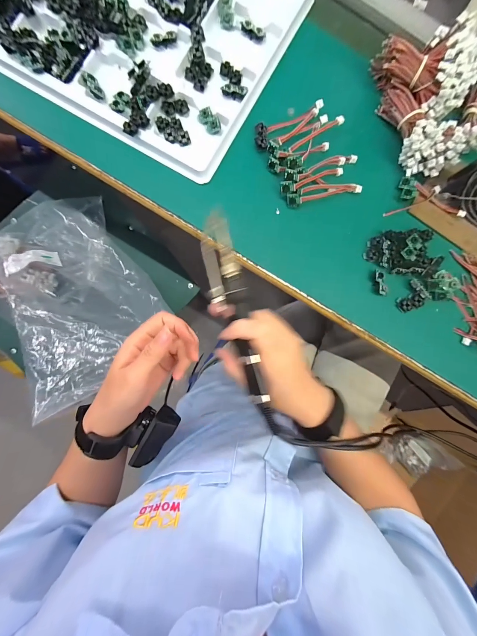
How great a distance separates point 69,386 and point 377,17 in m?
0.62

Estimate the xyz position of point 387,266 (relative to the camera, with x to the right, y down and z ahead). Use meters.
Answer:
(0.182, -0.063, 0.307)

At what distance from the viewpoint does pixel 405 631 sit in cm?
16.4

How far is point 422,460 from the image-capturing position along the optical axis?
92.8 cm

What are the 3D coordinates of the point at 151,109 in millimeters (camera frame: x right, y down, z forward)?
(-103, -245, 295)

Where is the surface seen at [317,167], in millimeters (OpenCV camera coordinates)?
(94, -179, 298)

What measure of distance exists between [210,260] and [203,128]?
0.615 ft

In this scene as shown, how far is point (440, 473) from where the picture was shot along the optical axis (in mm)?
863

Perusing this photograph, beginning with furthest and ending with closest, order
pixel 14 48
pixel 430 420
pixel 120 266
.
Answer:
pixel 430 420, pixel 120 266, pixel 14 48

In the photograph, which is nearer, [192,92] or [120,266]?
[192,92]

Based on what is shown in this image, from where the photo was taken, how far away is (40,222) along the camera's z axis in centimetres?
54.2

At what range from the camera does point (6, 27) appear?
11.50 inches

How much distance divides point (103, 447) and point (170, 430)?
66 millimetres

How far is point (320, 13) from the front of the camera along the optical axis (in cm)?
33.3

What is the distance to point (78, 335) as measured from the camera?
1.215ft

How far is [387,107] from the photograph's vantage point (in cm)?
30.9

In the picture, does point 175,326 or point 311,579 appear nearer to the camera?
point 311,579

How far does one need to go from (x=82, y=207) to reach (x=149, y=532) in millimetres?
616

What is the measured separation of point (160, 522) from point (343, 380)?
0.36m

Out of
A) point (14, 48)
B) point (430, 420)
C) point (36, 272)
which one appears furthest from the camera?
point (430, 420)

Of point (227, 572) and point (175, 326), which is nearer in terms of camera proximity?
point (227, 572)

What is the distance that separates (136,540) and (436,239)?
0.43m

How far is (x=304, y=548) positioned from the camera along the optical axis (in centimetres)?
18.0
